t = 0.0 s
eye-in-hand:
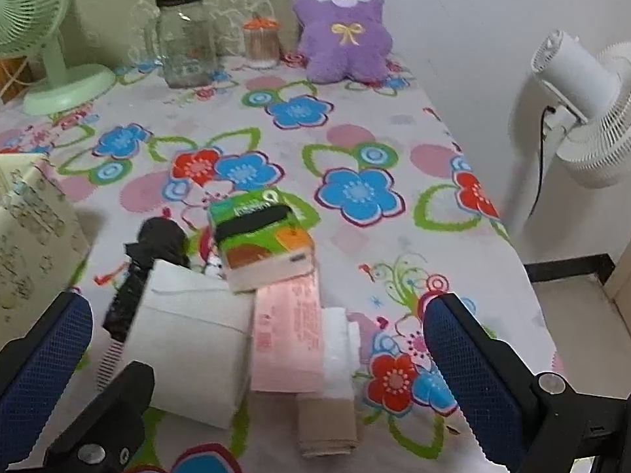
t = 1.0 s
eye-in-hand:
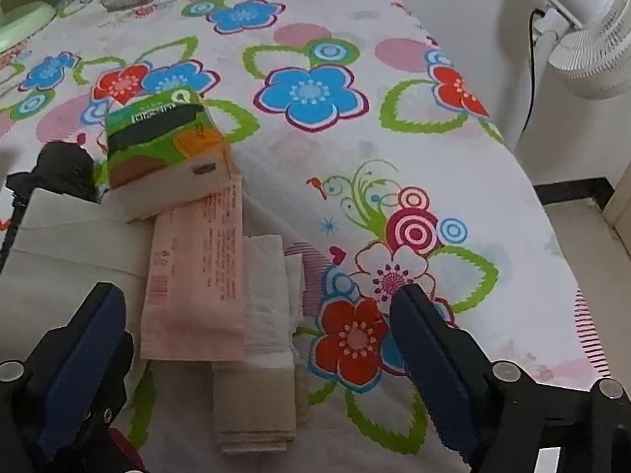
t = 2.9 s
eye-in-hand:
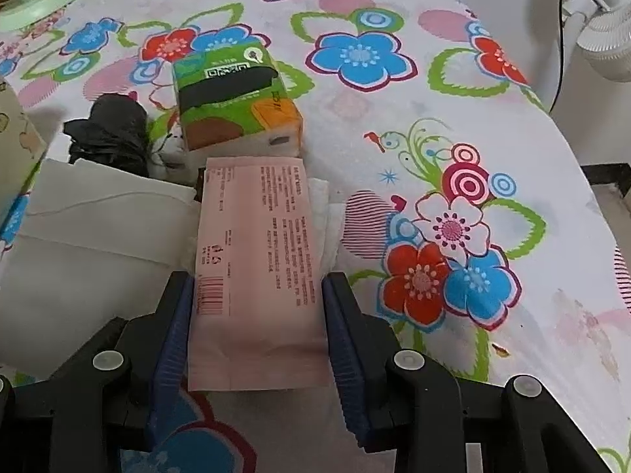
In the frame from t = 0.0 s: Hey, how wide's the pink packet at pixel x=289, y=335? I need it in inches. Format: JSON {"answer_in": 1.5}
